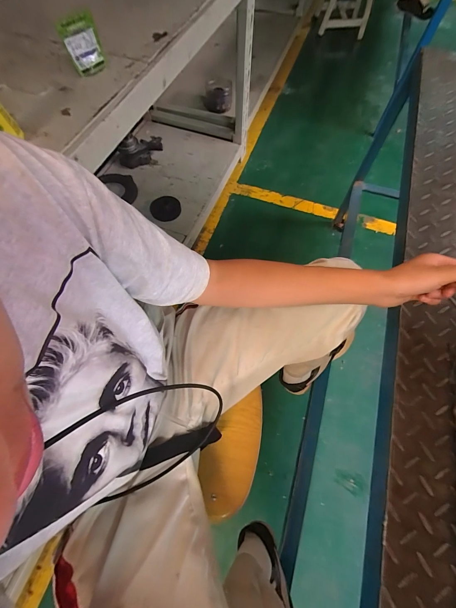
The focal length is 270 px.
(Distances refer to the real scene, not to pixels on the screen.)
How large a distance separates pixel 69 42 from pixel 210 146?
97.8 centimetres

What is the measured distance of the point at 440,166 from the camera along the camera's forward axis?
1.859ft

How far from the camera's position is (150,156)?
144.0cm

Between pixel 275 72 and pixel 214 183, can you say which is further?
pixel 275 72

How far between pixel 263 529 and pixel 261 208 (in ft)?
4.322

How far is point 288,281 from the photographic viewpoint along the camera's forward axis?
1.304 ft

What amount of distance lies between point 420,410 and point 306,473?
0.471 meters

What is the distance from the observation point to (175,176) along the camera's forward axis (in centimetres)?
139.7

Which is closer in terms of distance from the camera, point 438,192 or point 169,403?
point 169,403

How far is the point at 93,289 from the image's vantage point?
0.919 feet

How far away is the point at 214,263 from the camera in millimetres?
409

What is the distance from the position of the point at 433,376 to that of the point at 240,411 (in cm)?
37.0

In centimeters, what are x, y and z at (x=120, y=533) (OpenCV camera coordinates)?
(-14.6, 31.3, 37.0)

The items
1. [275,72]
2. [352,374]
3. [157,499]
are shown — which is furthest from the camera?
[275,72]

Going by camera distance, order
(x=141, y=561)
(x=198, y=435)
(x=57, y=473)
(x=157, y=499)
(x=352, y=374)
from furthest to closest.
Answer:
(x=352, y=374) → (x=198, y=435) → (x=157, y=499) → (x=141, y=561) → (x=57, y=473)

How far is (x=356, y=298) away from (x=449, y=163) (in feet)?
1.446

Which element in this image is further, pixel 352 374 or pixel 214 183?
pixel 214 183

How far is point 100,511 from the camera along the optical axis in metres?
0.393

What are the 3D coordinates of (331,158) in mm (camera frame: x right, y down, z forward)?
(602, -849, 1587)

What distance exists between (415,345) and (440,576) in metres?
0.272

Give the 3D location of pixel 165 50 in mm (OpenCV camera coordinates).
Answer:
(-152, -620, 667)

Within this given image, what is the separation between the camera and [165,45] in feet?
2.243

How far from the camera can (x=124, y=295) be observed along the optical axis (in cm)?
31.0
